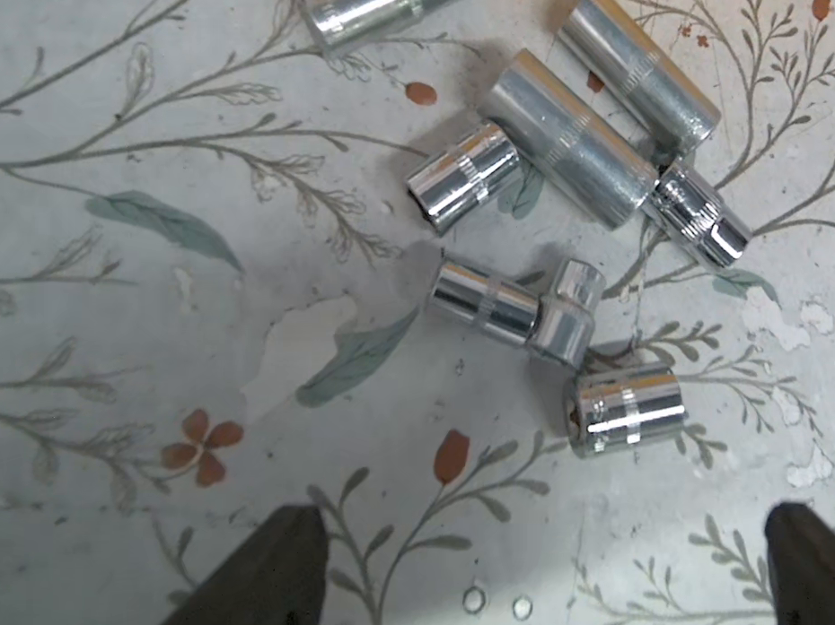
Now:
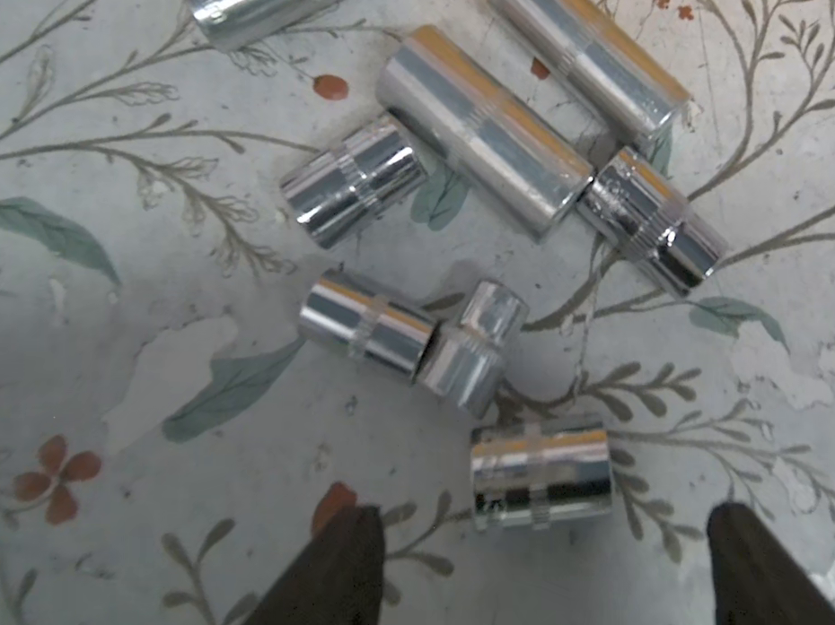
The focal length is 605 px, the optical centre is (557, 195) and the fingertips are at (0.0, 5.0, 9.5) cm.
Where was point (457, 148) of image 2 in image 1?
[556, 154]
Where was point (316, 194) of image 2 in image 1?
[442, 191]
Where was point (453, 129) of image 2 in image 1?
[557, 140]
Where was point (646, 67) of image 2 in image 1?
[693, 92]
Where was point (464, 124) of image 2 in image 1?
[565, 136]
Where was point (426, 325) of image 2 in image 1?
[533, 299]
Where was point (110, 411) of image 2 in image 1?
[246, 384]
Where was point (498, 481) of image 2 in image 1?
[604, 417]
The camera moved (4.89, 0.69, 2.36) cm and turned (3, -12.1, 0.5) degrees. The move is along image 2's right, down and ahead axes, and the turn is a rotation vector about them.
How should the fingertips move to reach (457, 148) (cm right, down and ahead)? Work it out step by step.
In image 1: (556, 154)
Lens distortion: small
With the camera's turn undone = (556, 154) rotated by (-3, 12.1, -0.5) degrees = (685, 185)
Disparity in x = 685 - 457 = 228 px
Pixels from centre = 685 - 557 = 128 px
Depth = (focal length * move right - pixels from centre * move ahead) / disparity = (605 * 4.89 - 128 * 2.36) / 228 = (2958.45 - 302.08) / 228 = 2656.37 / 228 = 11.7 cm
Right of the camera = (x - centre x) * depth / focal length = (457 - 557) * 11.7 / 605 = -1.9 cm
Down from the camera = (y - centre y) * depth / focal length = (148 - 195) * 11.7 / 605 = -0.9 cm
Offset = (right, down, depth) - fingertips = (-1.9, -0.9, 11.7) - (0.0, 5.0, 9.5) = (-1.9, -5.9, 2.2) cm
Between the fingers? no
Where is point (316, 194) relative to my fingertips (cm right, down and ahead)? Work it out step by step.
In image 1: (442, 191)
Lens distortion: small
With the camera's turn undone = (442, 191) rotated by (-3, 12.1, -0.5) degrees = (571, 223)
Disparity in x = 571 - 316 = 255 px
Pixels from centre = 571 - 557 = 14 px
Depth = (focal length * move right - pixels from centre * move ahead) / disparity = (605 * 4.89 - 14 * 2.36) / 255 = (2958.45 - 33.04) / 255 = 2925.41 / 255 = 11.5 cm
Right of the camera = (x - centre x) * depth / focal length = (316 - 557) * 11.5 / 605 = -4.6 cm
Down from the camera = (y - centre y) * depth / focal length = (194 - 195) * 11.5 / 605 = 0.0 cm
Offset = (right, down, depth) - fingertips = (-4.6, 0.0, 11.5) - (0.0, 5.0, 9.5) = (-4.6, -5.0, 2.0) cm
Between the fingers? no
